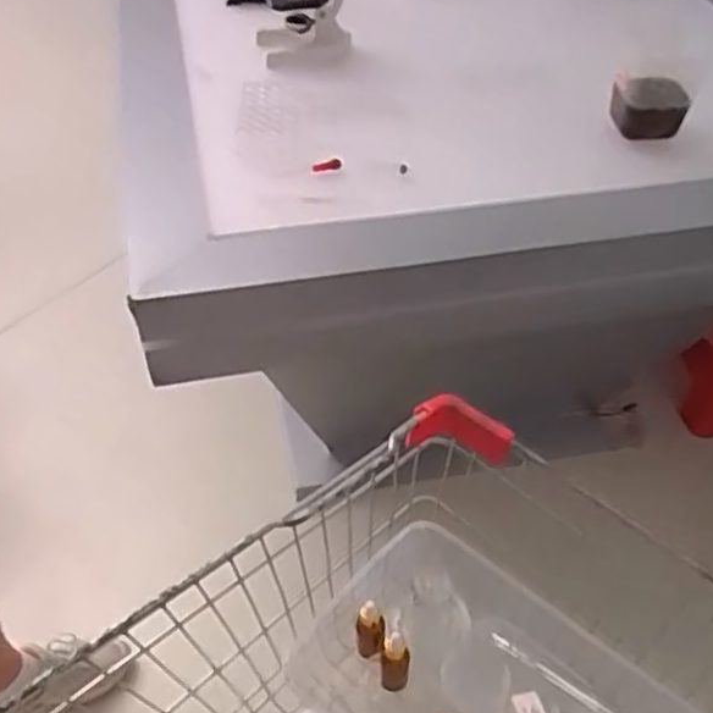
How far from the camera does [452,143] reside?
1.07m

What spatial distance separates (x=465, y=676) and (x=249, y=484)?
93.8 centimetres

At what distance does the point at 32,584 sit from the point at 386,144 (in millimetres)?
1156

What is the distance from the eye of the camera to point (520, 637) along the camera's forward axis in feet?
2.72

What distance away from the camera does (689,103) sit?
1082 mm

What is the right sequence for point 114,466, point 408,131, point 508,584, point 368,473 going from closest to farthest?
point 368,473
point 508,584
point 408,131
point 114,466

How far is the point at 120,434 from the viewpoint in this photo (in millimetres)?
1758

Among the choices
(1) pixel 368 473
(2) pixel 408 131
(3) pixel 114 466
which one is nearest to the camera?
(1) pixel 368 473

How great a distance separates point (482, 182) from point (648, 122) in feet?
0.84

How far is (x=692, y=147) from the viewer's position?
1102 millimetres

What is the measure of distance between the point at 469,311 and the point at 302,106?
0.42 meters

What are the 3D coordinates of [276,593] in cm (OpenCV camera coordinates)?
(-7.4, 22.0, 71.1)

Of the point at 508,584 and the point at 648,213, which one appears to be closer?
the point at 508,584

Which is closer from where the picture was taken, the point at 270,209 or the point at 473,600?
the point at 473,600

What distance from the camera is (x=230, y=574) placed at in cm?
62.7

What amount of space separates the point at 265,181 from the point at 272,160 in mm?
42

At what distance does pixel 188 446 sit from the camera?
173.6cm

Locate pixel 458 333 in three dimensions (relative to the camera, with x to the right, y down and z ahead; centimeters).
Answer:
(13.9, -3.1, 107.0)

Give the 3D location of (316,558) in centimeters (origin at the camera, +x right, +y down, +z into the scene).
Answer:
(-3.9, 20.0, 76.0)

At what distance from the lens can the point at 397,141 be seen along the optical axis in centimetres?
109.5

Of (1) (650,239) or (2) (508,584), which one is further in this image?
(1) (650,239)

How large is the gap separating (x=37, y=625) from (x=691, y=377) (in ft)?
4.71

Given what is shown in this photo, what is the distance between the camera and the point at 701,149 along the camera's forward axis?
1.10 metres
